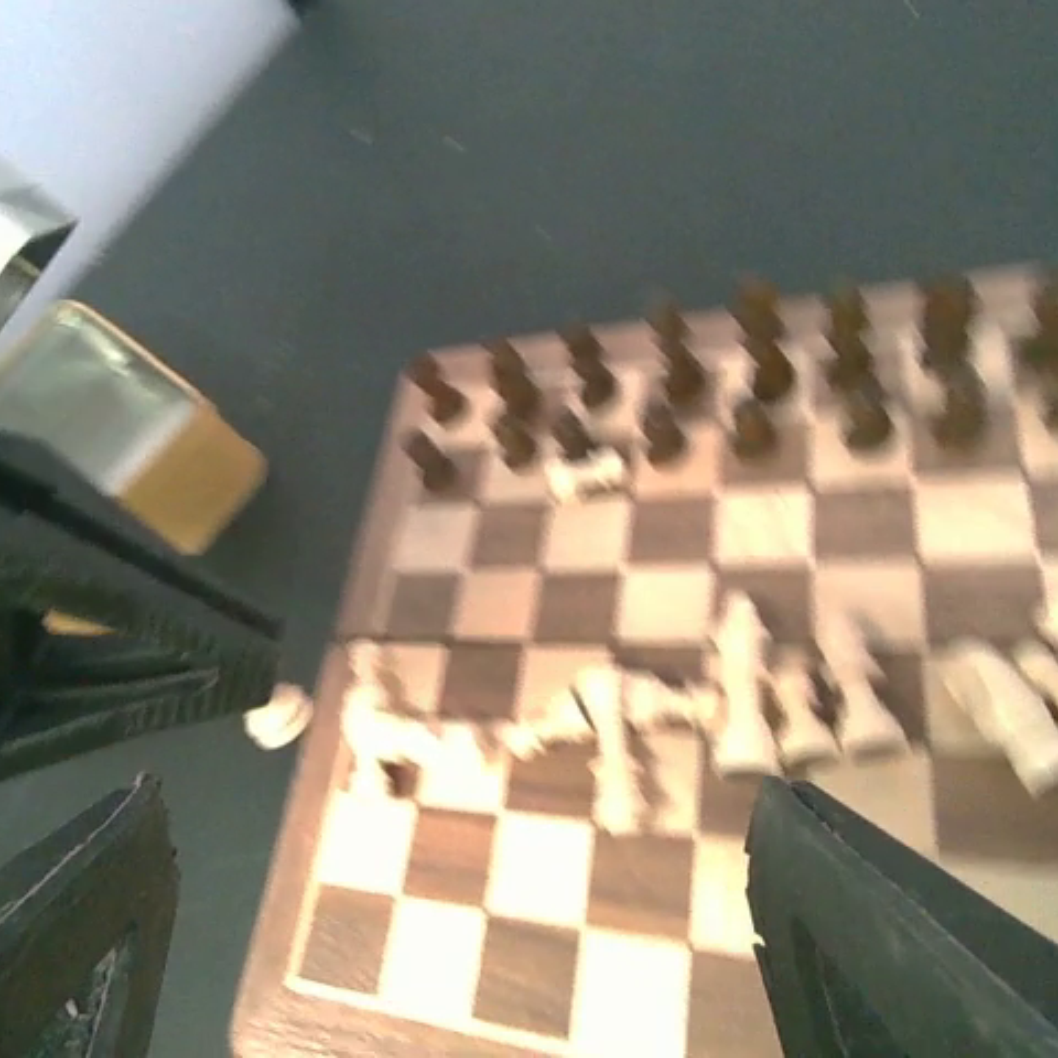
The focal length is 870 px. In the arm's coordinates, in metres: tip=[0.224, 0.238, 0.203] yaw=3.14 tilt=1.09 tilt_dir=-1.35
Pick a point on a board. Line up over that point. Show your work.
Board: pixel (468, 915)
Going straight down, the gripper lands at: (709, 994)
Gap right in the picture ≈ -0.069 m
Gap up in the picture ≈ 0.024 m
Picture right, in the arm's axes = (cos(yaw), sin(yaw)) = (cos(3.14), sin(3.14)) = (-1.000, 0.002)
Picture up, in the arm's axes = (-sin(yaw), cos(yaw)) = (-0.002, -1.000)
Move = gap right × picture right + gap up × picture up = -0.069 × (-1.000, 0.002) + 0.024 × (-0.002, -1.000) = (0.069, -0.024) m
Target = tip + move = (0.224, 0.238) + (0.069, -0.024) = (0.293, 0.214) m
Distance to move = √(0.069² + (-0.024)²) = 0.073 m
Lined up to begin with (within 0.02 m)? 0.073 ≥ 0.02, so no
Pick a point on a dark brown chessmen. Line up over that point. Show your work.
Dark brown chessmen: pixel (448, 402)
Going straight down, the gripper lands at: (709, 994)
Gap right in the picture ≈ -0.069 m
Gap up in the picture ≈ 0.224 m
Picture right, in the arm's axes = (cos(yaw), sin(yaw)) = (cos(3.14), sin(3.14)) = (-1.000, 0.002)
Picture up, in the arm's axes = (-sin(yaw), cos(yaw)) = (-0.002, -1.000)
Move = gap right × picture right + gap up × picture up = -0.069 × (-1.000, 0.002) + 0.224 × (-0.002, -1.000) = (0.069, -0.224) m
Target = tip + move = (0.224, 0.238) + (0.069, -0.224) = (0.293, 0.014) m
Distance to move = √(0.069² + (-0.224)²) = 0.234 m
Lined up to begin with (within 0.02 m)? 0.234 ≥ 0.02, so no
